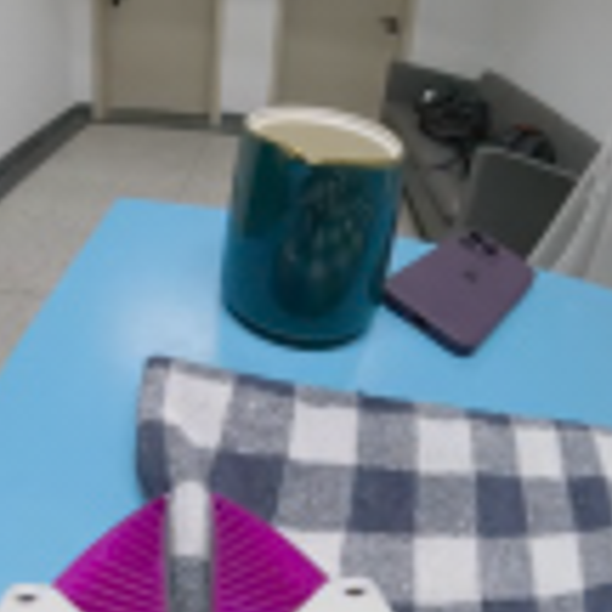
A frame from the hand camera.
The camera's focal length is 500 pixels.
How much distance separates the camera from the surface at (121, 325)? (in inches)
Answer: Roughly 11.3 inches
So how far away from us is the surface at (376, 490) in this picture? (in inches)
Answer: Roughly 8.4 inches
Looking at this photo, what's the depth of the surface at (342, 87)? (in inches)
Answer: Roughly 135.1 inches
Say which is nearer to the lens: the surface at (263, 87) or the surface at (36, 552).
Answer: The surface at (36, 552)
